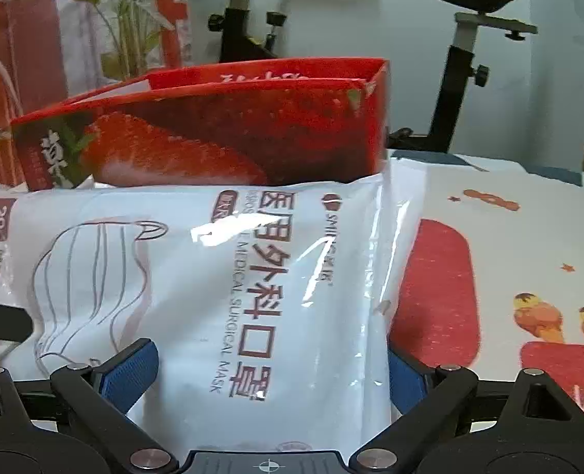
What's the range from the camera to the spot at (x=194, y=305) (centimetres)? 14.7 centimetres, roughly.
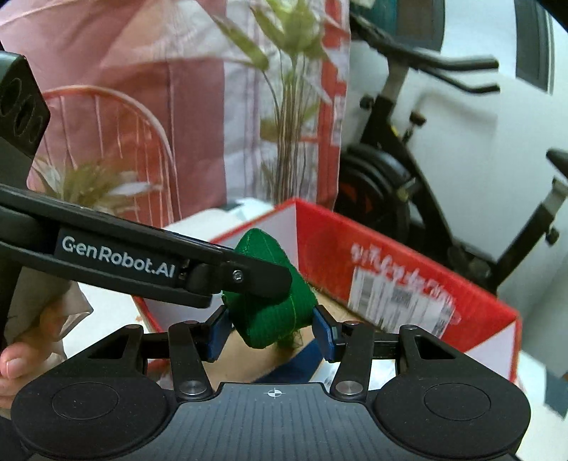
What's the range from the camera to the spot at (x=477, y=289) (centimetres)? 20.0 centimetres, roughly.
